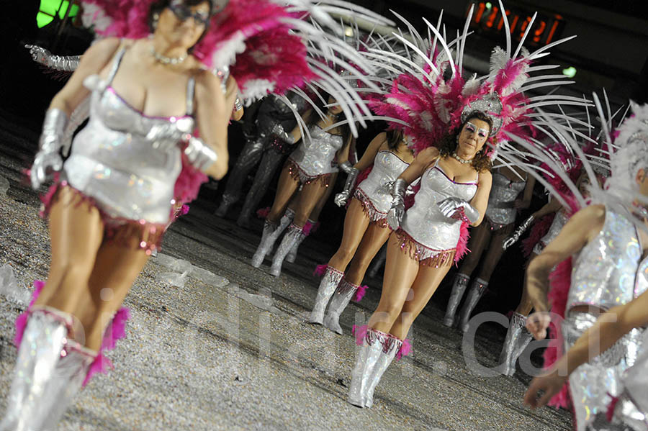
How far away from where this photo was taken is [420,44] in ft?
35.2

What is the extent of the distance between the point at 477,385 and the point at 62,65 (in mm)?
4943

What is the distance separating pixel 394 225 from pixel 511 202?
710cm

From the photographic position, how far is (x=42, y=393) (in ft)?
13.8

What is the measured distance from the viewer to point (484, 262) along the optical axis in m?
14.8

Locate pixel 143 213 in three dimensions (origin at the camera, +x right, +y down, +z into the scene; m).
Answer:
(-0.59, -0.01, 4.50)

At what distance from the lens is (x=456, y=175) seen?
8.02 meters

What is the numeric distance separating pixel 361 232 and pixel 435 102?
2030mm

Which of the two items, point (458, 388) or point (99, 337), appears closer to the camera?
point (99, 337)

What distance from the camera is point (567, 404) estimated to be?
216 inches

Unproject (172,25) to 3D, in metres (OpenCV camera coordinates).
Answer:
(-0.50, -0.62, 4.50)

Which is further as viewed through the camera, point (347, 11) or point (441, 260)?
point (441, 260)

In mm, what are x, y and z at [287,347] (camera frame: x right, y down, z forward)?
(-242, 875, 9102)

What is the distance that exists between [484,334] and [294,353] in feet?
26.3

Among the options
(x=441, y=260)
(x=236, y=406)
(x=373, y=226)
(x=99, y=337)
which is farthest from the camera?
(x=373, y=226)

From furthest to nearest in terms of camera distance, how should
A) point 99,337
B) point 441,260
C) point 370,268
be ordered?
point 370,268, point 441,260, point 99,337

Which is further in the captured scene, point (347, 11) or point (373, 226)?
point (373, 226)

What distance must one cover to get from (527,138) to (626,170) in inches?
110

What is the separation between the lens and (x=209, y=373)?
7.09m

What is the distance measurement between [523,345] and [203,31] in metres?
8.53

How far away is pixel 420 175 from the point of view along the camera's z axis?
8.31 m

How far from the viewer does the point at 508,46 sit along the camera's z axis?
8.49m

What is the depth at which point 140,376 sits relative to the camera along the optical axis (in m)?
6.27
